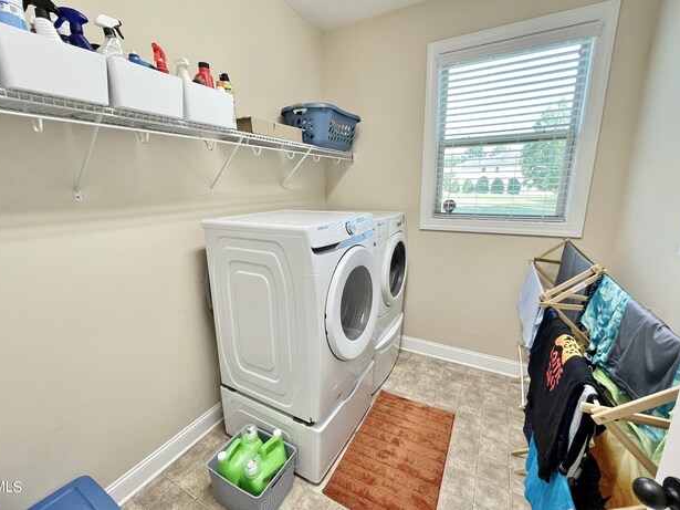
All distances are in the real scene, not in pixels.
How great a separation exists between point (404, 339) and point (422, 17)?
7.95 feet

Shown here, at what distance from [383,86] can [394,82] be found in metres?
0.09

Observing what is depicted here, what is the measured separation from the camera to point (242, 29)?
1.69 meters

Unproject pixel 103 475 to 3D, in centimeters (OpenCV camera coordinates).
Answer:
(-102, 95, 126)

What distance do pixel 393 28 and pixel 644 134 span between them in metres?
1.67

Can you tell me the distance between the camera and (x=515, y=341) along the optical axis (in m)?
2.16

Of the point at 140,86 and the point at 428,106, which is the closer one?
the point at 140,86

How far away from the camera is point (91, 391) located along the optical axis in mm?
1190

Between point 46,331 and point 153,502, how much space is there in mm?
902

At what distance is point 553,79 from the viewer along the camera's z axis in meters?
1.80

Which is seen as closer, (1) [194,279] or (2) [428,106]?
(1) [194,279]

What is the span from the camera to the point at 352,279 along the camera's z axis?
1.63m

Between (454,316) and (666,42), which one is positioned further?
(454,316)

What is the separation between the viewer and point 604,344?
1030 mm

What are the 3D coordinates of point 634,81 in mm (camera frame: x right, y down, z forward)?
(1587, -937, 1610)

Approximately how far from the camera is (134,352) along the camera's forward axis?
132 centimetres

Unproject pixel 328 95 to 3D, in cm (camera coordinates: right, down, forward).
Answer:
(-10, -134, 249)

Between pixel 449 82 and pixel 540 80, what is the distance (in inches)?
21.2

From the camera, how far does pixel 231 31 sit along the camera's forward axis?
1629 millimetres

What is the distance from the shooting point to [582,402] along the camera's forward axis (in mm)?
778

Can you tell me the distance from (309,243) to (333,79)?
6.31 feet

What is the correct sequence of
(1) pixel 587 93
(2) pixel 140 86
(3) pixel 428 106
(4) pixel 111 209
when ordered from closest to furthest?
(2) pixel 140 86, (4) pixel 111 209, (1) pixel 587 93, (3) pixel 428 106

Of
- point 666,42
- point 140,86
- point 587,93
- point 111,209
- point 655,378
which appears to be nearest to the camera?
point 655,378
